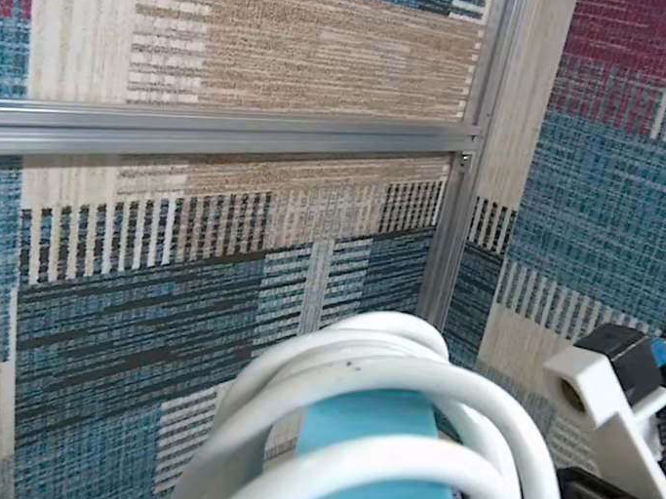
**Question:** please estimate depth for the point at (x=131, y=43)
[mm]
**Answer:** 501 millimeters

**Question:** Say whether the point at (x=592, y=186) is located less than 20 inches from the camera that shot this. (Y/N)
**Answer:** N

